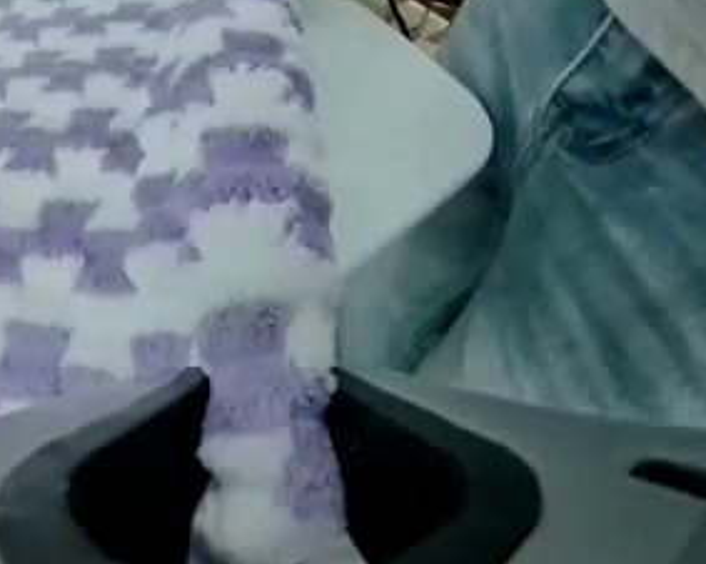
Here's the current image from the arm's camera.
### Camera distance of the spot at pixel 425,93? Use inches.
Around 8.4 in.

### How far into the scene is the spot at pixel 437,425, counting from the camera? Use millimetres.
Around 79 mm.

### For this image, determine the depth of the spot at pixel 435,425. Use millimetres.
Around 80 mm.

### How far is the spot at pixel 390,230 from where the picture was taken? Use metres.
Around 0.171 m.

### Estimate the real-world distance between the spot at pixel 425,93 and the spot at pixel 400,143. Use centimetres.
Around 4.9 cm.

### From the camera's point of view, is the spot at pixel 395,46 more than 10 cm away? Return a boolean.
True

